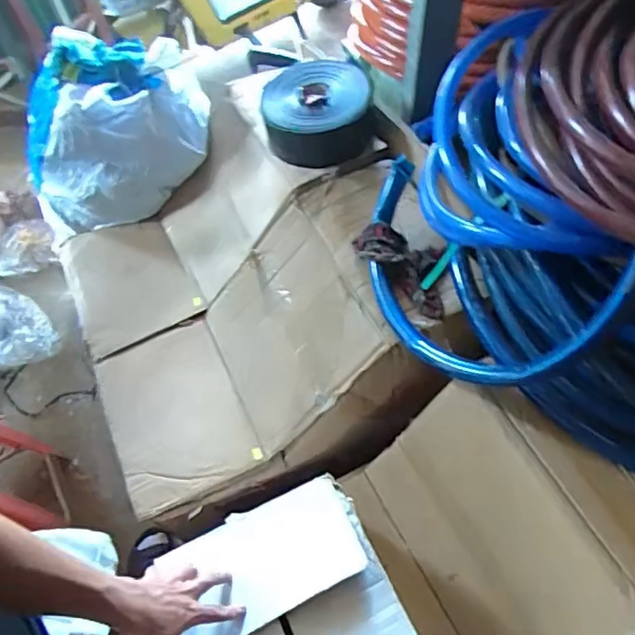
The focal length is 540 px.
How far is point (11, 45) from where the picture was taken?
7.662 ft

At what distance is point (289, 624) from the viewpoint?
2.290 ft

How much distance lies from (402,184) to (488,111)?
20.0 centimetres

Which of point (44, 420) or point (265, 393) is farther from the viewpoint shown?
point (44, 420)

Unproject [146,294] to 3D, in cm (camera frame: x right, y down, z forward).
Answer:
(-39.5, -5.4, 124.8)

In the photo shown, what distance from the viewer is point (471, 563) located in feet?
2.661

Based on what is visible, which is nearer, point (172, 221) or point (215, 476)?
point (215, 476)

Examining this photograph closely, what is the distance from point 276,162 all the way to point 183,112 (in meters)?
0.273

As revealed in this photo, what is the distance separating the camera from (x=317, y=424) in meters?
1.012

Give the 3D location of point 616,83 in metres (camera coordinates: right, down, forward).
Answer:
(0.363, -0.284, 0.658)

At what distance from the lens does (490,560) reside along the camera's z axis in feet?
2.580

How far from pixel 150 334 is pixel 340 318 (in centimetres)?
46.1

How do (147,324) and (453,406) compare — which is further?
(147,324)

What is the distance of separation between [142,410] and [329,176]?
605mm

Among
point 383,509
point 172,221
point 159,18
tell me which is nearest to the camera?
point 383,509

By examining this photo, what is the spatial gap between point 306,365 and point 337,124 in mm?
461

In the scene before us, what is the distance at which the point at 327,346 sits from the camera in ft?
3.289

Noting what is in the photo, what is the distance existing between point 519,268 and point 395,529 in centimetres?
48.4

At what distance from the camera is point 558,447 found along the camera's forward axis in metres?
0.717

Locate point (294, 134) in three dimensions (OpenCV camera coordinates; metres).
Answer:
(-0.046, -0.357, 1.055)

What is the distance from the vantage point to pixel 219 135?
1.244 m

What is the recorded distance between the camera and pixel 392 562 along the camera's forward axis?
91.2 cm

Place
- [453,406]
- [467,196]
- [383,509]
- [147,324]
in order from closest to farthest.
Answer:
[467,196] → [453,406] → [383,509] → [147,324]
